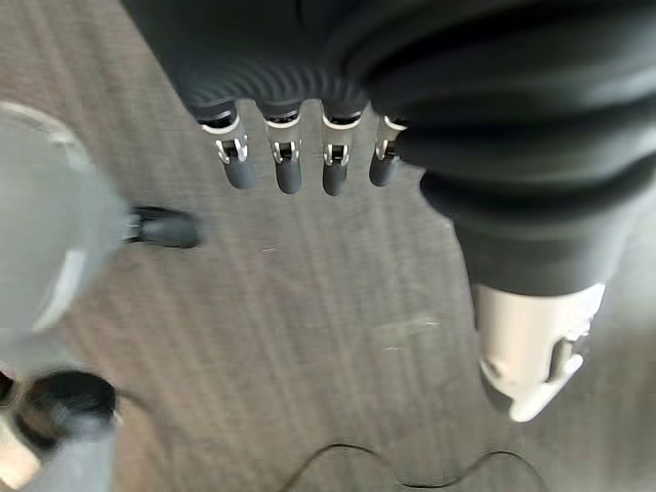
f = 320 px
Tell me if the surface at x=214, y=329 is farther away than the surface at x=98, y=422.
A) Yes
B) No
A) Yes
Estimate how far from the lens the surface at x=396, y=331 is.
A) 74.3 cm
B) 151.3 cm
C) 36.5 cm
A) 74.3 cm
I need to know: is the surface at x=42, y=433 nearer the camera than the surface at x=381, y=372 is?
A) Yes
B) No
A) Yes
